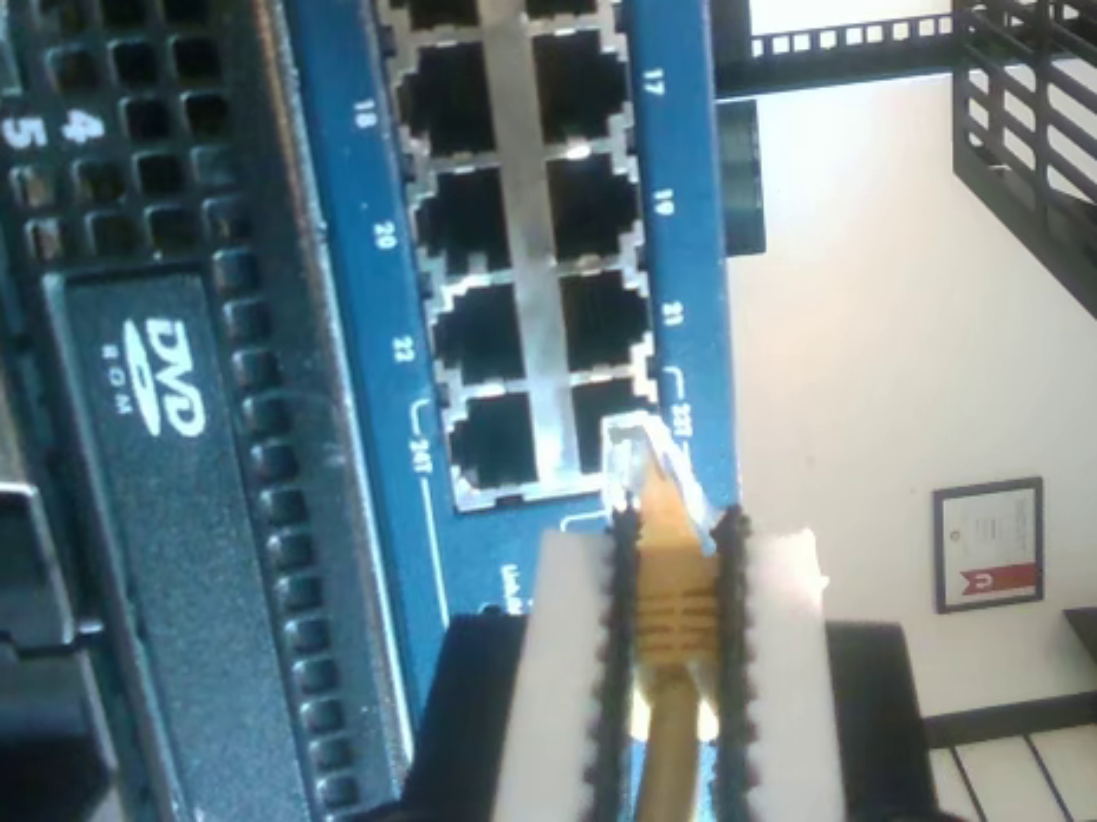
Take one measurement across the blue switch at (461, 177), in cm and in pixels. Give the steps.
Real size ≈ 4.3 cm
Endpoints: (325, 199), (715, 139)
Apparent size = sqrt((715 - 325)^2 + (199 - 139)^2) = 395 px
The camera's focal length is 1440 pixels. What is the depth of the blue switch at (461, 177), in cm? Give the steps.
Depth = focal length * real size / apparent size = 1440 * 4.3 / 395 = 15.7 cm
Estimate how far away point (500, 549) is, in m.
0.175
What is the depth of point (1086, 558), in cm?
363.2
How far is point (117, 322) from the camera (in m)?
0.146
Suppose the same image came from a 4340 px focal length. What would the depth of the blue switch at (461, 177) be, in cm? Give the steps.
Depth = focal length * real size / apparent size = 4340 * 4.3 / 395 = 47.2 cm
